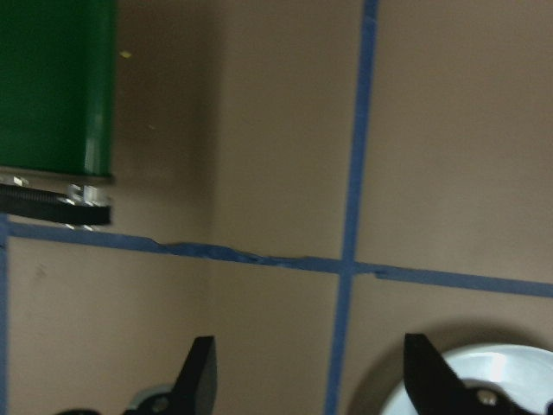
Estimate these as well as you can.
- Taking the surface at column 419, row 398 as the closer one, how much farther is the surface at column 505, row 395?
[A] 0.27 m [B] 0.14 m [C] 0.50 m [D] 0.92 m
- [B] 0.14 m
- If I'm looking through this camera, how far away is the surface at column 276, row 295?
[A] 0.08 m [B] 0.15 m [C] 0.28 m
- [C] 0.28 m
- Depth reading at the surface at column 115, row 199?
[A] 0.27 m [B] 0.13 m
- [A] 0.27 m
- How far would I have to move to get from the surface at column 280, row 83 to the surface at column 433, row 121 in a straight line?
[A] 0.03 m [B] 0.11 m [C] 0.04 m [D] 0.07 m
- [B] 0.11 m
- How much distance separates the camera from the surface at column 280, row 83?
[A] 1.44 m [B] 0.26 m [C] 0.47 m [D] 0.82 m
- [B] 0.26 m
